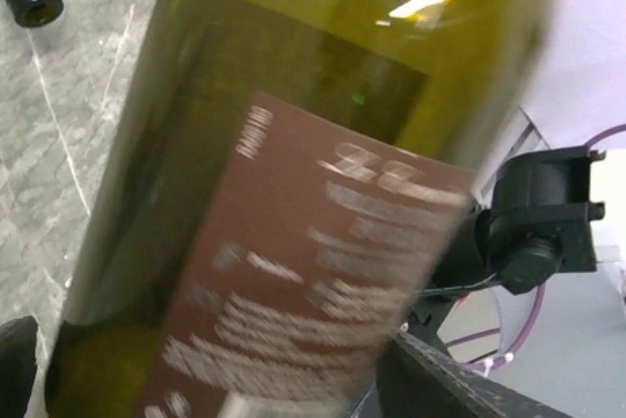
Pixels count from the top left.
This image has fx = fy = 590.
how far left or right do the fingers have to go to be in line with the bottle at (339, 54)
In cm, please. right 2.3
